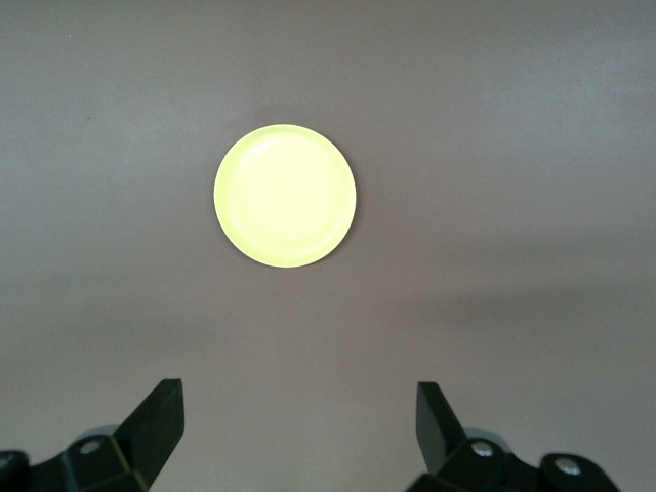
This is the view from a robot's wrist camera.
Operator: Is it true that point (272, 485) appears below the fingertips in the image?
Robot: Yes
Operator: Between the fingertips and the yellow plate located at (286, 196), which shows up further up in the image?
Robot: The yellow plate located at (286, 196)
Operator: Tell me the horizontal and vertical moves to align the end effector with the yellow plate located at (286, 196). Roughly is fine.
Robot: Left by 4 cm, up by 8 cm
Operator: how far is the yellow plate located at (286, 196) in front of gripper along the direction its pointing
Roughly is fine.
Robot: 38 cm
